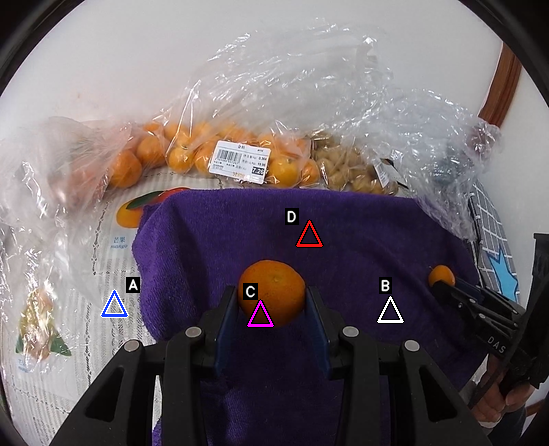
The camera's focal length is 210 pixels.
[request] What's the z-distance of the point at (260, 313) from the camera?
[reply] 11.0 cm
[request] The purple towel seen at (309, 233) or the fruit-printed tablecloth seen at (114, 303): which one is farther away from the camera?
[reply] The purple towel
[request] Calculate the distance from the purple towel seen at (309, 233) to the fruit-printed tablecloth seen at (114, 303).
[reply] 17.2 cm
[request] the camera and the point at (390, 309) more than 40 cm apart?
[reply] No
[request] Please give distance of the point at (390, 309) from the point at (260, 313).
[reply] 12.4 cm
